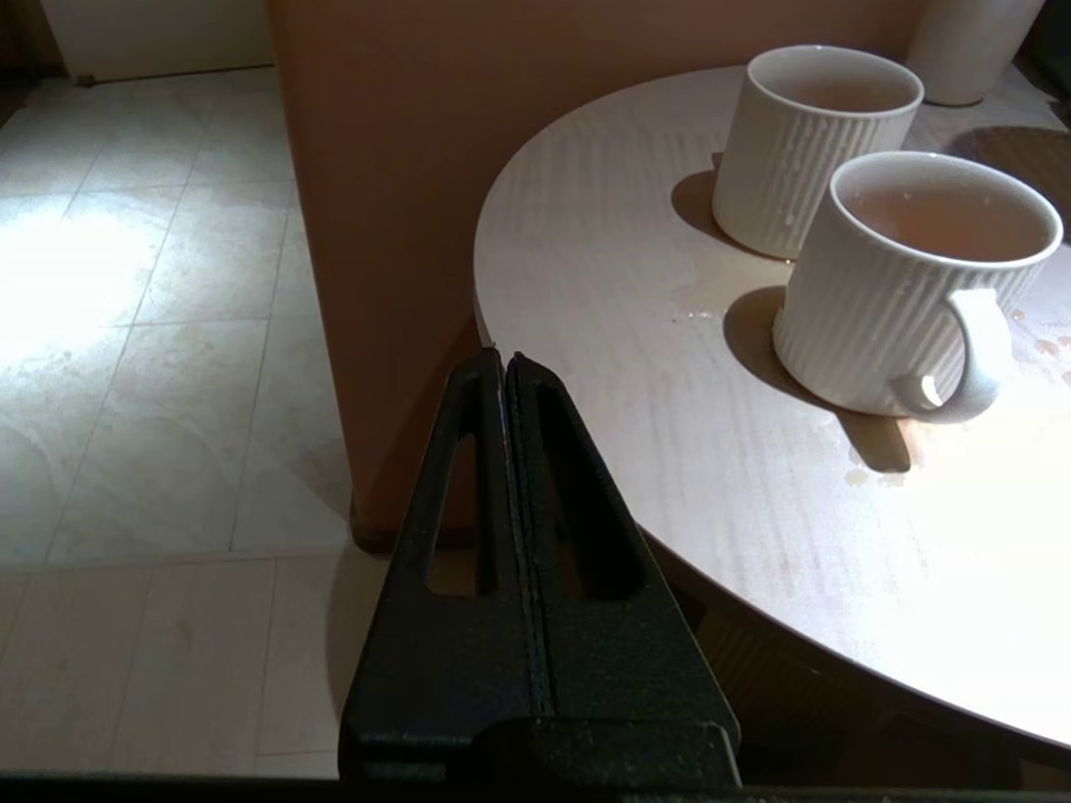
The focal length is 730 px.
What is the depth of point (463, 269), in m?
0.79
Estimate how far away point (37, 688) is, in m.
1.07
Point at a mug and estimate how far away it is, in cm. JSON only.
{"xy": [917, 284], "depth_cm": 28.7}
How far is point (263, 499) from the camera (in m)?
1.28
